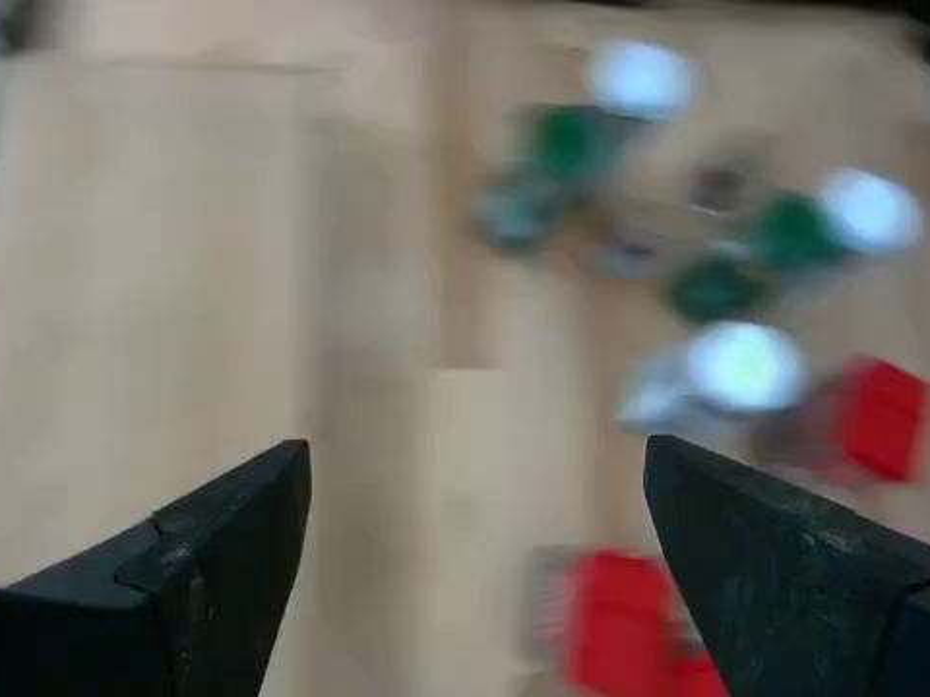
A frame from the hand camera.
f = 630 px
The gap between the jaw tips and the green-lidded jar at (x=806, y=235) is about 32.7cm.
